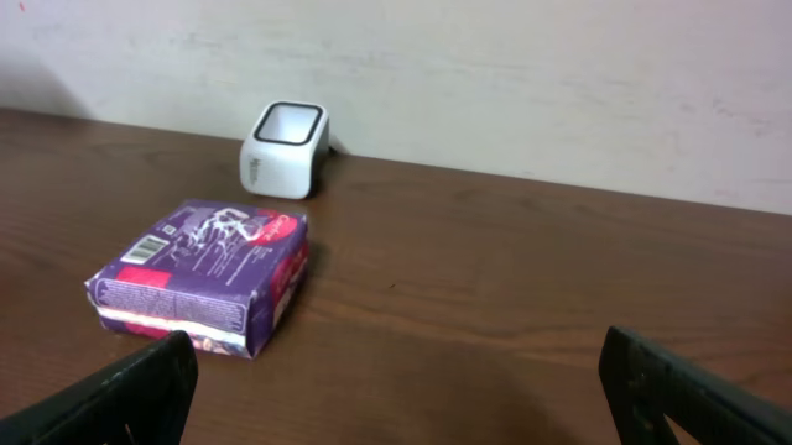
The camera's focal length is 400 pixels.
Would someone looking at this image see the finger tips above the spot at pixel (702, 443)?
yes

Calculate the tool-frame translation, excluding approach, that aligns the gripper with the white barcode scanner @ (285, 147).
left by 4.9 inches, then down by 1.7 inches

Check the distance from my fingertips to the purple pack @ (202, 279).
8.4 inches

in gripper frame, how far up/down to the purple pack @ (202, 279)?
down by 3.0 inches

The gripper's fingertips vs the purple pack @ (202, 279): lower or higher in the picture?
lower

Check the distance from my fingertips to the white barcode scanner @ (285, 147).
15.8 inches

